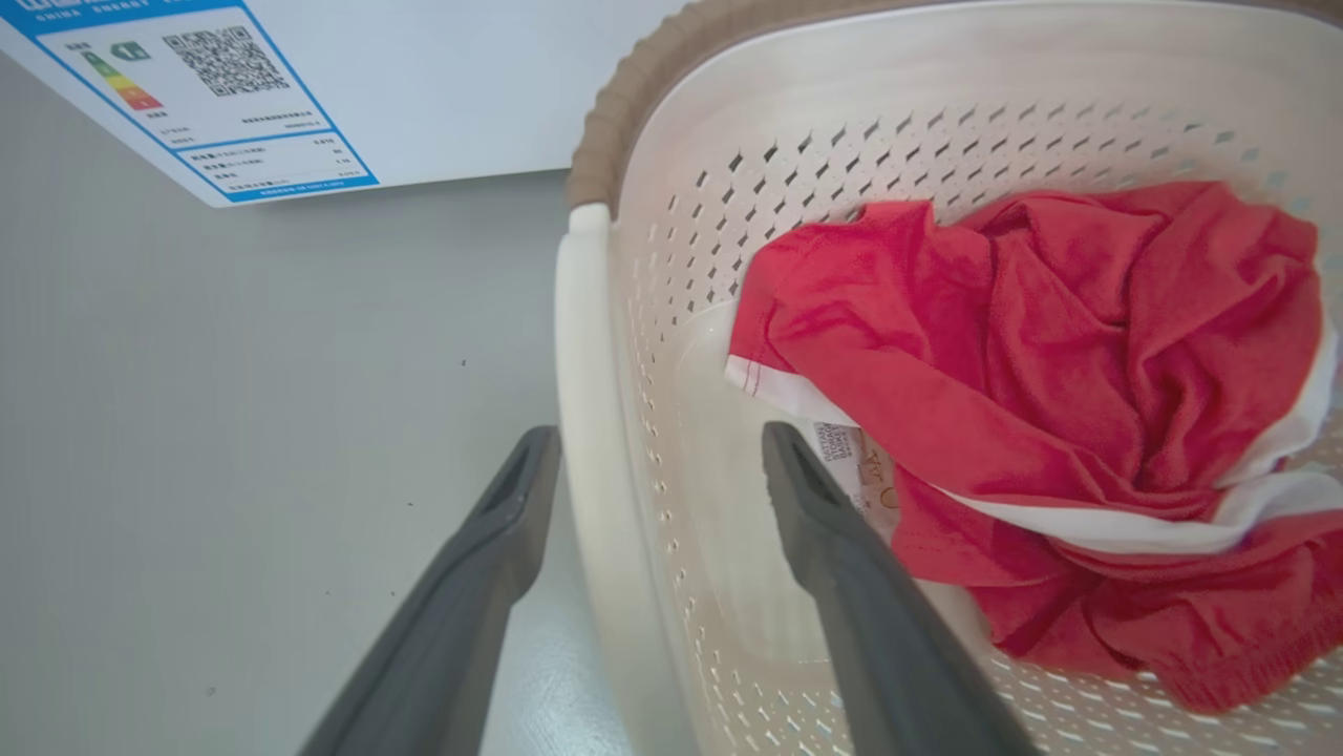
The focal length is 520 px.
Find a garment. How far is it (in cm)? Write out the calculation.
Pixel: (1074, 348)
Opposite edges: (1025, 195), (1044, 663)
Apparent span = sqrt((1044 - 1025)**2 + (663 - 195)**2) = 468 px
Real span ~ 19.0 cm
Depth = focal length * real span / apparent span = 520 * 19.0 / 468 = 21.1 cm
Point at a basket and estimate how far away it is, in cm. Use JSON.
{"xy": [794, 108], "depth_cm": 16.5}
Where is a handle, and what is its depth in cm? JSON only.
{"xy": [407, 710], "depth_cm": 5.7}
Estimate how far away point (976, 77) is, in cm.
16.8
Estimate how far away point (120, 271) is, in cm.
24.9
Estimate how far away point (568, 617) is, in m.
0.23
